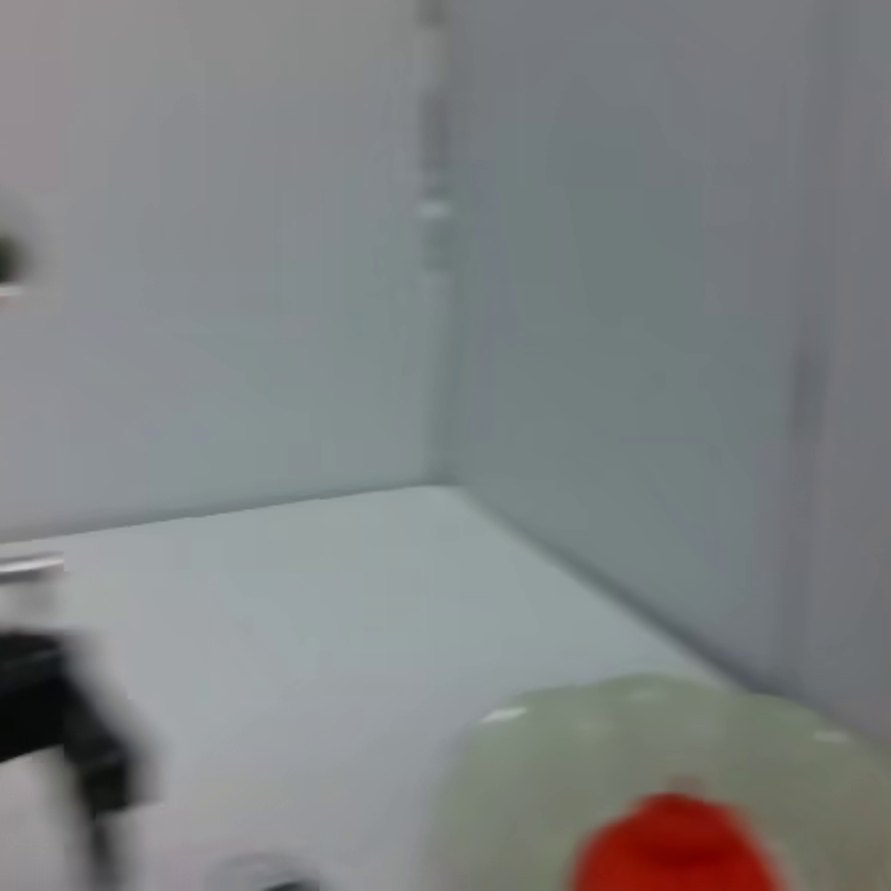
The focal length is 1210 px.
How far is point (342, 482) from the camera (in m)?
1.005
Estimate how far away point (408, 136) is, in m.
0.939
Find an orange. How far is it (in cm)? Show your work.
Position in the image: (678, 850)
Endpoints: (588, 842), (756, 842)
Apparent size = 756 − 588 = 168 px
Actual size ≈ 6.7 cm
Depth = focal length × actual size / apparent size = 1210 × 6.7 / 168 = 48.3 cm
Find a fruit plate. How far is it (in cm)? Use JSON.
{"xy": [846, 792], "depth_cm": 56.0}
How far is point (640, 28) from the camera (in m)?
0.713
